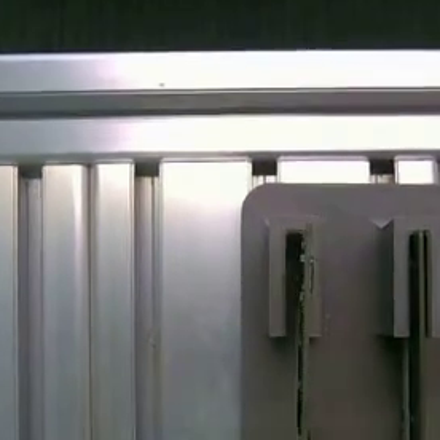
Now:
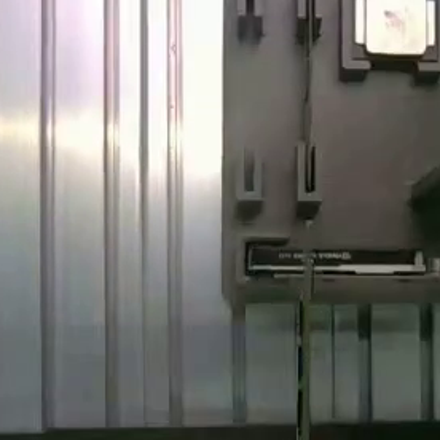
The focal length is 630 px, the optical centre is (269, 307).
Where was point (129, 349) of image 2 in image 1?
out of view
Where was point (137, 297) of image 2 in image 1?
out of view
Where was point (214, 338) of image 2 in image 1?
out of view
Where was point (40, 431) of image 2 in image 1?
out of view
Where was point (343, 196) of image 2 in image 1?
out of view
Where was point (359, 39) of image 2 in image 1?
out of view
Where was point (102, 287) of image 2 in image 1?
out of view
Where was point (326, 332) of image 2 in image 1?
out of view
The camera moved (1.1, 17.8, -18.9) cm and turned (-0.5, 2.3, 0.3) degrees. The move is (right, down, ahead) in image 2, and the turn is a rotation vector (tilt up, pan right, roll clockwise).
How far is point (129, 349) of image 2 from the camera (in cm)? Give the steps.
Match in image 1: out of view, so can't triangulate
Depth by eye ≈ 39.0 cm
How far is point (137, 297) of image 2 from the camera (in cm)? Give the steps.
Match in image 1: out of view, so can't triangulate
Depth by eye ≈ 39.1 cm
